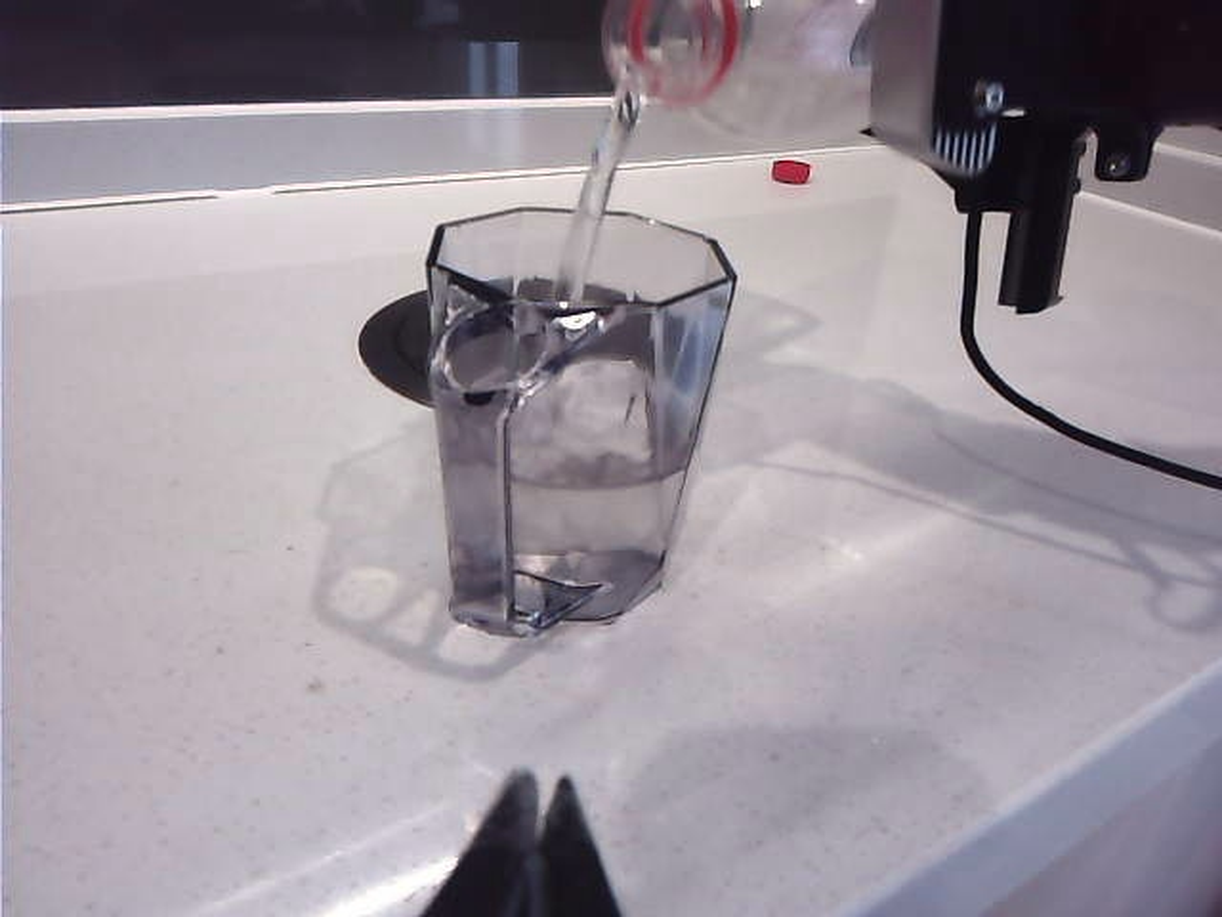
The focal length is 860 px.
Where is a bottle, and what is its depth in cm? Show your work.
Location: (760, 67)
Edges: (610, 69), (869, 69)
Size in the image = 869 - 610 = 259 px
Real size ≈ 7.0 cm
Depth = focal length · real size / size in the image = 860 · 7.0 / 259 = 23.2 cm
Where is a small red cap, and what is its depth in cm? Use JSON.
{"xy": [787, 170], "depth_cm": 73.9}
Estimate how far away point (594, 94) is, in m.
0.757
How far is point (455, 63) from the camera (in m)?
0.683
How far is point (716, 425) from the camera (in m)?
0.365
